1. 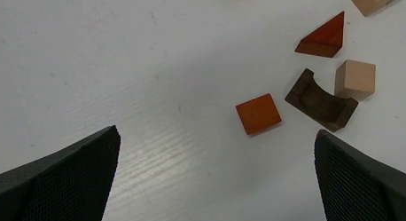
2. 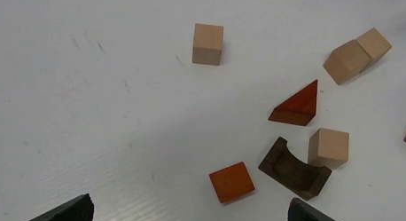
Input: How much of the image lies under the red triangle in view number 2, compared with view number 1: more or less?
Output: less
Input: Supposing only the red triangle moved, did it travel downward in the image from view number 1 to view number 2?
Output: yes
